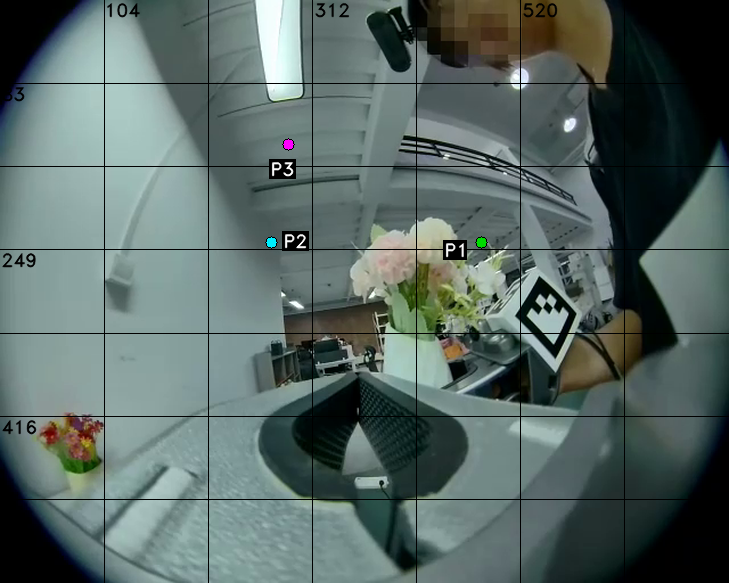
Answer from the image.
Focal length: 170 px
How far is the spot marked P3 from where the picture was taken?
1.01 meters
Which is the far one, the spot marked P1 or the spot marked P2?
The spot marked P1
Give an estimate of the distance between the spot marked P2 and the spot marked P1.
4.45 meters
